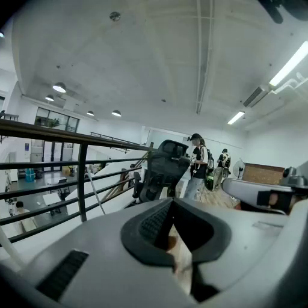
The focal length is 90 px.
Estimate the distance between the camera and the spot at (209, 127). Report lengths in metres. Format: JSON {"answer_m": 4.3}
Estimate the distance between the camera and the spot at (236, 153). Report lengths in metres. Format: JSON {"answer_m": 3.9}
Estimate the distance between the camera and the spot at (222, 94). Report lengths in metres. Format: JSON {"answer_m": 2.4}
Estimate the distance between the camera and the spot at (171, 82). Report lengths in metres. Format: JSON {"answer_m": 2.8}
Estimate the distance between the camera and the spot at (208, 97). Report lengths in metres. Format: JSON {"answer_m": 2.8}
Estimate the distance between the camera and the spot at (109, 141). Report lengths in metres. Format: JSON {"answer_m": 1.0}
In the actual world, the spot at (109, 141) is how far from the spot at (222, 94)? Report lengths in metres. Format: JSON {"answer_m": 4.0}
